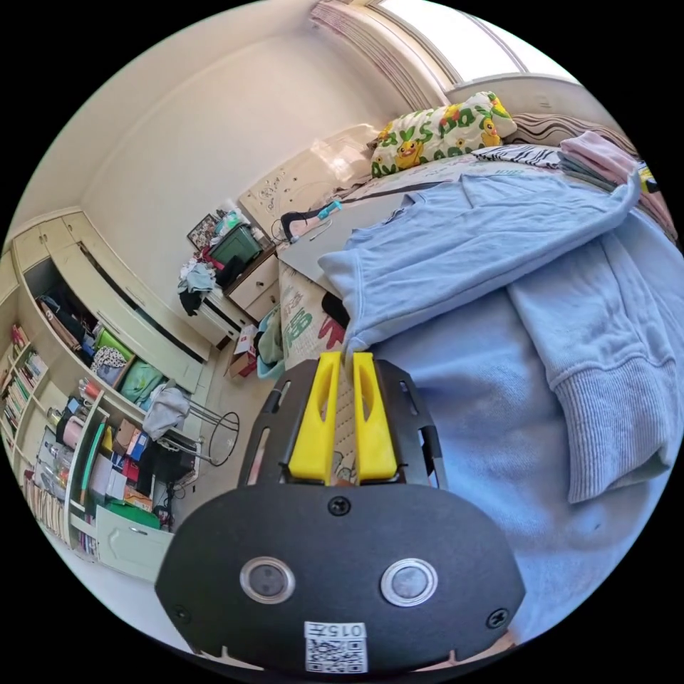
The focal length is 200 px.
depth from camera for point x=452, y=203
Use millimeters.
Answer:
~288 millimeters
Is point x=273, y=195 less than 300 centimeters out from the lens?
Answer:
Yes
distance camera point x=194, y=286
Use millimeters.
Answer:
~1246 millimeters
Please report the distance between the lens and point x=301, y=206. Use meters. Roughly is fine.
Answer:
~1.55 meters
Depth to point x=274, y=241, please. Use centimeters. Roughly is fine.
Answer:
~155 centimeters
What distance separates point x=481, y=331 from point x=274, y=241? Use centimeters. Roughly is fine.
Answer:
~184 centimeters
